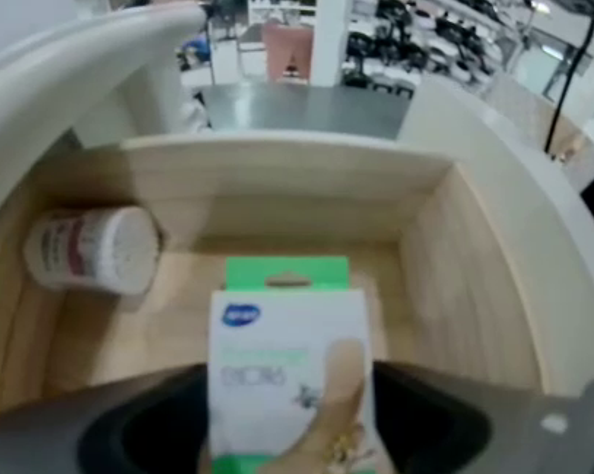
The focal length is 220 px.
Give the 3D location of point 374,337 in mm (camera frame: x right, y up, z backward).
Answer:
(50, -64, -128)

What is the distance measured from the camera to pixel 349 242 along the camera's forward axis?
164 mm

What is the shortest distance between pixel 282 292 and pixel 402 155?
0.089m

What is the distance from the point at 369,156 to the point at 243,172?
0.065 meters

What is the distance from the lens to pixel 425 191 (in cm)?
12.3

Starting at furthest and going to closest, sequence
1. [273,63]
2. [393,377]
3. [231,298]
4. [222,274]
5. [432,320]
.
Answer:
[273,63]
[222,274]
[432,320]
[231,298]
[393,377]

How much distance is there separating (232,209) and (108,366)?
133 millimetres

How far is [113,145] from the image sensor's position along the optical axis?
0.288ft

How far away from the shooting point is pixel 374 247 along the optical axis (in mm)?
164

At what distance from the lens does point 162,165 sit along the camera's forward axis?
101 millimetres

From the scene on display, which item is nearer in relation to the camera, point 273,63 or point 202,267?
point 202,267

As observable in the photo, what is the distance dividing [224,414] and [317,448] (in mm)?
37

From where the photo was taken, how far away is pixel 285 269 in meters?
0.100

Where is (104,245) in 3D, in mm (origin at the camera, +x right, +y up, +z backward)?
(-101, -2, -93)

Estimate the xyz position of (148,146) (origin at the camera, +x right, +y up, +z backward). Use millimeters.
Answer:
(-71, 45, -91)

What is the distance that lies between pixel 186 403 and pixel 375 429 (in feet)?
0.237

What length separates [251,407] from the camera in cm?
6.5

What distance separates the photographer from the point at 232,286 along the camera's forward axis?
96 millimetres

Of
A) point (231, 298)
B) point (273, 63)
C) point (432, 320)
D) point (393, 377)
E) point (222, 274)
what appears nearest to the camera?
point (393, 377)

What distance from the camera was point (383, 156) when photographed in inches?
4.12

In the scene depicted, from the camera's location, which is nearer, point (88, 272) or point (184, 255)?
point (88, 272)

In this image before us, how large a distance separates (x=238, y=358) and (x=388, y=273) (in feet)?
0.401

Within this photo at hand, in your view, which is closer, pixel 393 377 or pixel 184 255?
pixel 393 377
